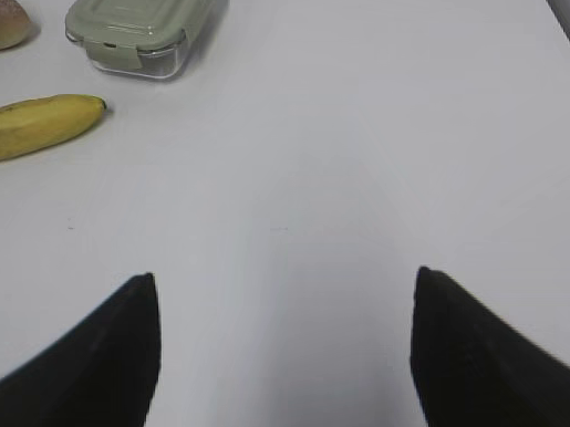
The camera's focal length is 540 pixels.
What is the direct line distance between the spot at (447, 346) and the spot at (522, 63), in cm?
~45.0 cm
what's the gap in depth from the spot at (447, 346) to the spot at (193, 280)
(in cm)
~27.6 cm
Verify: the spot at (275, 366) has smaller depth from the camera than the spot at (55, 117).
yes
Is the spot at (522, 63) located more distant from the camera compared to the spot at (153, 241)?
yes
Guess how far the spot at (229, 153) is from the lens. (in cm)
~43.6 cm
